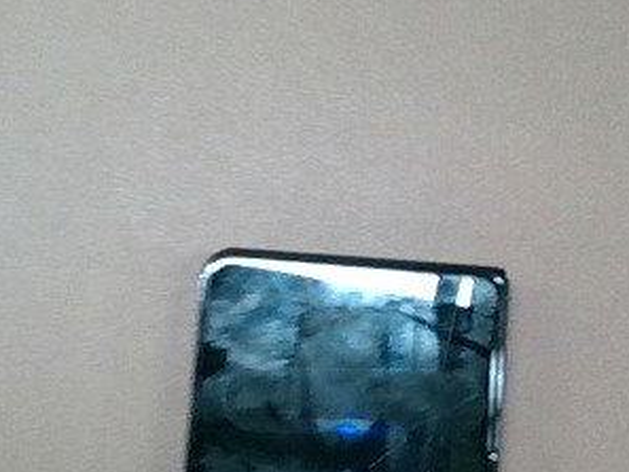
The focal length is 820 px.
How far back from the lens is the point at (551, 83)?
About 20.5 cm.
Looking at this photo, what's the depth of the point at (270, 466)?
About 18.0 cm.
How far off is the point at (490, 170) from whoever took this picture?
About 20.2 cm.
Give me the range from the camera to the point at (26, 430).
About 19.7 cm.
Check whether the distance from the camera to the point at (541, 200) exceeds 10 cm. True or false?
True.
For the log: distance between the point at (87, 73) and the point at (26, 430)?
About 9.0 cm.
